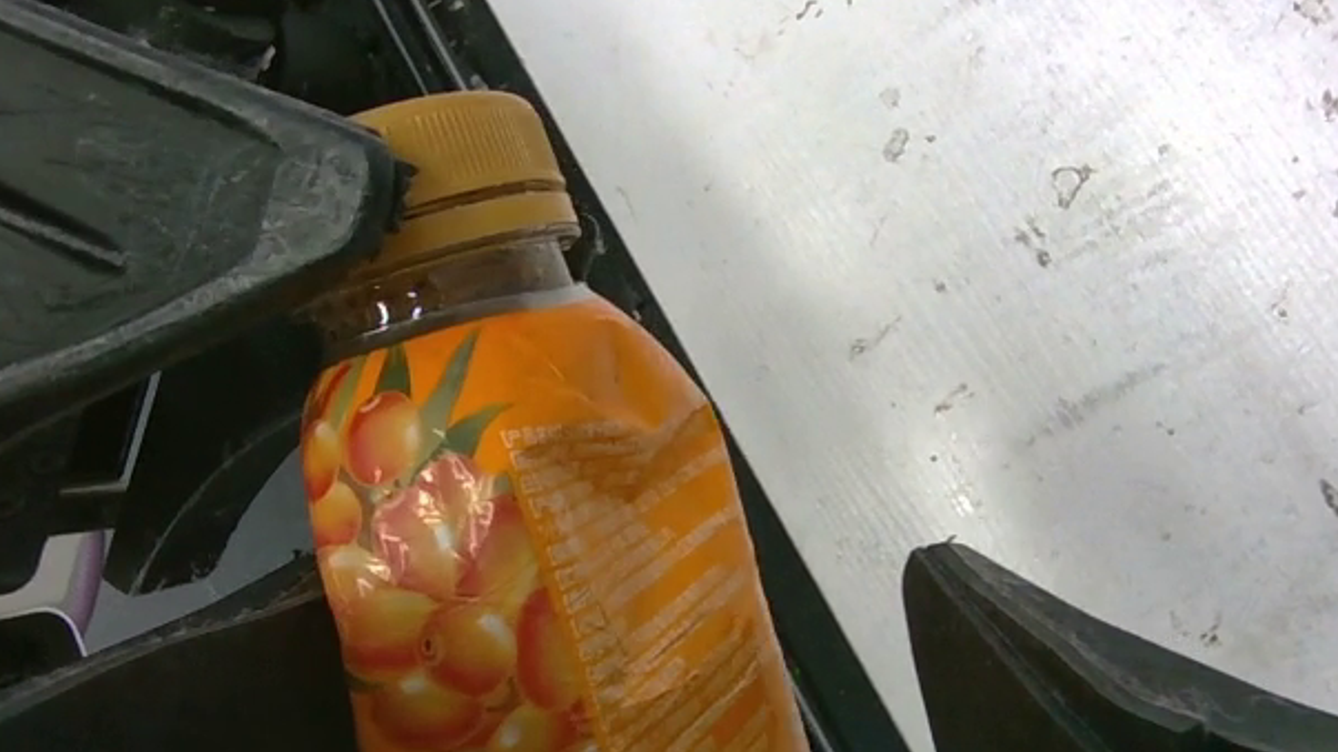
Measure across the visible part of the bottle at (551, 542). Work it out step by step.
Physical span ≈ 4.9 cm
Edges: (329, 601), (735, 495)
Span in pixels = √((735 − 329)² + (601 − 495)²) = 420 px
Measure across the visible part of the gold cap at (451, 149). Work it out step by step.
Physical span ≈ 1.7 cm
Edges: (441, 96), (470, 244)
Span in pixels = √((470 − 441)² + (244 − 96)²) = 151 px
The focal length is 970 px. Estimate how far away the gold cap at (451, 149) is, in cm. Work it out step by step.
Distance = focal length × physical span / span in pixels = 970 × 1.7 / 151 = 10.9 cm
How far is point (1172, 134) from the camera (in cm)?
29.3
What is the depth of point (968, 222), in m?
0.324
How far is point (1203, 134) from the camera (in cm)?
28.9
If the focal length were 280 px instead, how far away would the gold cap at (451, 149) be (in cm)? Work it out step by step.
Distance = focal length × physical span / span in pixels = 280 × 1.7 / 151 = 3.2 cm
